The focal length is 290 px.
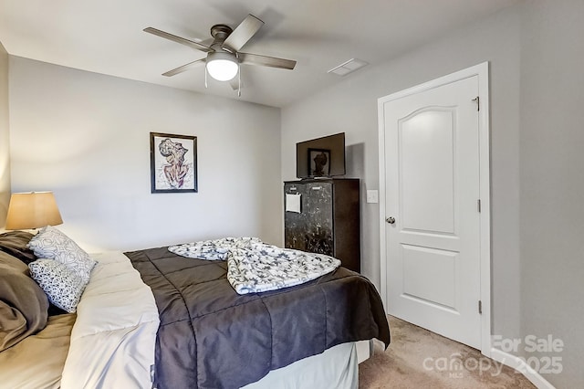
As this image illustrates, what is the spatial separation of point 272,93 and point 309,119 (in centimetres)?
57

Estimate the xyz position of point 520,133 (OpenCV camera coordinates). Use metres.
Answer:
(1.51, -0.40, 1.93)

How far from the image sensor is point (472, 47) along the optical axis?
2188 mm

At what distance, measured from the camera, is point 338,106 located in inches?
132

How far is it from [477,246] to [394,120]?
4.22ft

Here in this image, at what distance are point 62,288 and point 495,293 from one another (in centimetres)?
261

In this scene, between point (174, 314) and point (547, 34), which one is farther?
point (547, 34)

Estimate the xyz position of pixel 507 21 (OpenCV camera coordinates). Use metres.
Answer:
(1.47, -1.18, 1.99)

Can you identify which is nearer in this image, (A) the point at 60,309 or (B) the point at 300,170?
(A) the point at 60,309

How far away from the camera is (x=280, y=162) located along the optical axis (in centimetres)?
434

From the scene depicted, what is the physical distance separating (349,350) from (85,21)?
9.32 feet

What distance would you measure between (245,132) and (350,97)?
153cm

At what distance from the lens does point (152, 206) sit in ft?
10.9

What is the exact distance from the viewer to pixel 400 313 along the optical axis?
272cm

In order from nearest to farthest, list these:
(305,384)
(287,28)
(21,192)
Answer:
1. (305,384)
2. (287,28)
3. (21,192)

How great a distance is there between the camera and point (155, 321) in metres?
1.18

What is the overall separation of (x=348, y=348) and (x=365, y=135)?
206cm

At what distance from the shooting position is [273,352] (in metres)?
1.37

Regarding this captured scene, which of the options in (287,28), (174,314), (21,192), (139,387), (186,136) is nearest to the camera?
(139,387)

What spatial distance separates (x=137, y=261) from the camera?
7.01 ft

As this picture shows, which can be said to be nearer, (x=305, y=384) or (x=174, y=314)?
(x=174, y=314)

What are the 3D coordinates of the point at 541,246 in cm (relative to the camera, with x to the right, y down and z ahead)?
(150, 31, 175)

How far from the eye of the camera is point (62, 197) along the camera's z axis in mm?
2832
